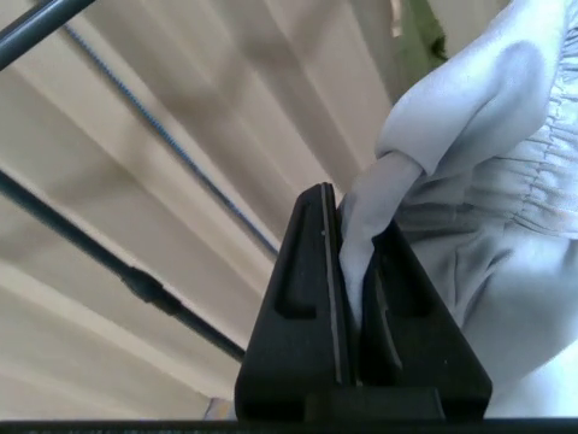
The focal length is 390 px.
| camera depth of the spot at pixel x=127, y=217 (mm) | 817 |
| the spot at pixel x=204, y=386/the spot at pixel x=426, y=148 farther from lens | spot at pixel x=204, y=386 |
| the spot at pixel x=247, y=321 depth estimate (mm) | 1100 |
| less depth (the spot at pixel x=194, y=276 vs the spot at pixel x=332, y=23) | spot at pixel x=332, y=23 |
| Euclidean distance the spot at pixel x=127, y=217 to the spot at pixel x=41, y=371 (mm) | 483 |
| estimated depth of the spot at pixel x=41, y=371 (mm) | 974 |
